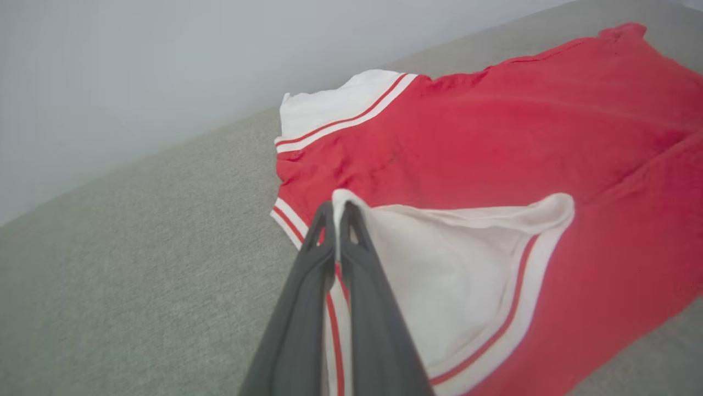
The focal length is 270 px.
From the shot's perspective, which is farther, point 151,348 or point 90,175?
point 90,175

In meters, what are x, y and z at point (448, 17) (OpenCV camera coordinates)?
(0.190, -0.332, 0.507)

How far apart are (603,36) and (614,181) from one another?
26.2 centimetres

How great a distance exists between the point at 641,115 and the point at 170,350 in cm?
41.2

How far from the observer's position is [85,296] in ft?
0.632

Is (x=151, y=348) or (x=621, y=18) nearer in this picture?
(x=151, y=348)

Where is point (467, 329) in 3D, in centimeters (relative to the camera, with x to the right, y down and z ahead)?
(6.4, 7.7, 14.5)

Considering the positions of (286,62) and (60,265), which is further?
(286,62)

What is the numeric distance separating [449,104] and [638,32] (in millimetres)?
298

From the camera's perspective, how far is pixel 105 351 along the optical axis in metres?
0.164

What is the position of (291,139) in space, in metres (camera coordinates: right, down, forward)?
(-0.058, -0.050, 0.268)

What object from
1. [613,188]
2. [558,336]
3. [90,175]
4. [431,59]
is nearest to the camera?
[558,336]

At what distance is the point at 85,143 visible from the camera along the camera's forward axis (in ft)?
1.316

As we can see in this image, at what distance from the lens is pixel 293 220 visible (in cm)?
20.4

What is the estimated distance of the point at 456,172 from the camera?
8.33 inches

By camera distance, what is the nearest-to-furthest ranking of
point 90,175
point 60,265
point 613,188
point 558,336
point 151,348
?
point 558,336 < point 151,348 < point 613,188 < point 60,265 < point 90,175

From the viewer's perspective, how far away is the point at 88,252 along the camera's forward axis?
22.0cm

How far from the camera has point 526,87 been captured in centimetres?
26.8

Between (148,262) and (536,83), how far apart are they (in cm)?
39.3

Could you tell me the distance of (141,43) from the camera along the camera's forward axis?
34.8 centimetres

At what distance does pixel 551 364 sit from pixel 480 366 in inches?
1.45

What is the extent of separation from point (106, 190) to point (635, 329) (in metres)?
0.443

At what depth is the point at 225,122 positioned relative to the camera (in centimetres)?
46.6
